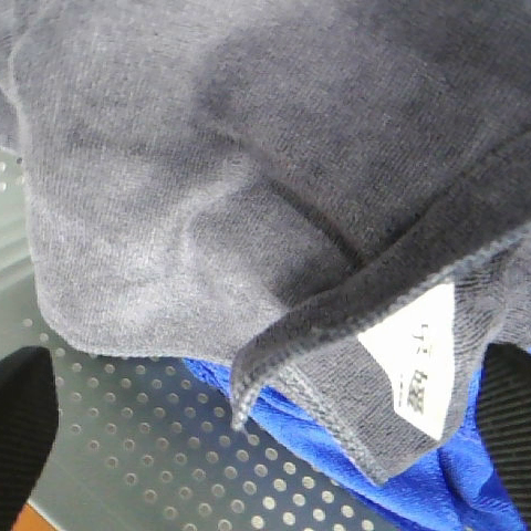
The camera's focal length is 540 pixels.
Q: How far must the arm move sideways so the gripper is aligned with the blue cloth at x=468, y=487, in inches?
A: 3.6 in to the right.
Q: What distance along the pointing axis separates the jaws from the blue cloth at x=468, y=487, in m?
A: 0.090 m ahead.
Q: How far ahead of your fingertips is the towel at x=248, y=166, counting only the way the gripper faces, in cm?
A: Approx. 6.7 cm.
